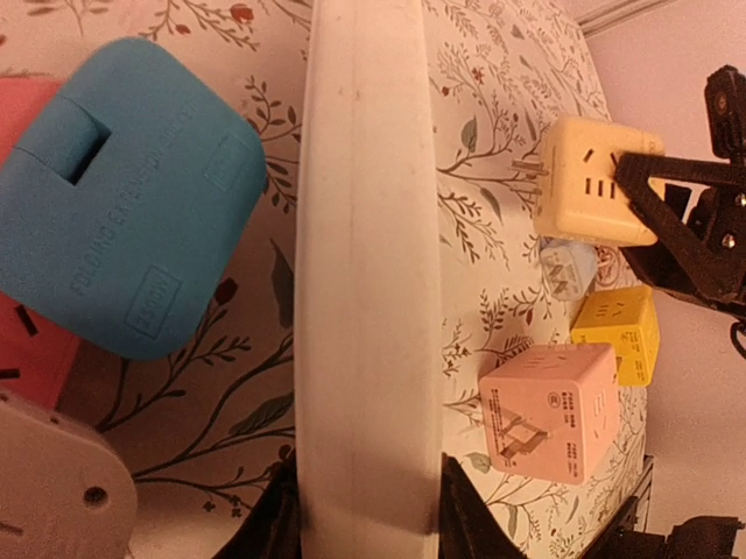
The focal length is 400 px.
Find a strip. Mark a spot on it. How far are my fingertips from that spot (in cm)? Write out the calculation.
Where the fingertips would meet: pixel (370, 475), depth: about 9.4 cm
Strip: pixel (367, 291), depth: about 7.5 cm
Forward = object depth - fingertip depth = 7.5 - 9.4 = -1.9 cm
Right of the fingertips: about -0.1 cm
Down from the fingertips: about -4.8 cm
Total distance = sqrt(forward^2 + right^2 + down^2) = sqrt((-1.9)^2 + (-0.1)^2 + (-4.8)^2) = 5.2 cm
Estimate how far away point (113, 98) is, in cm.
6.7
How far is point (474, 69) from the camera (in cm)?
25.1
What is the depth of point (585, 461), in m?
0.16
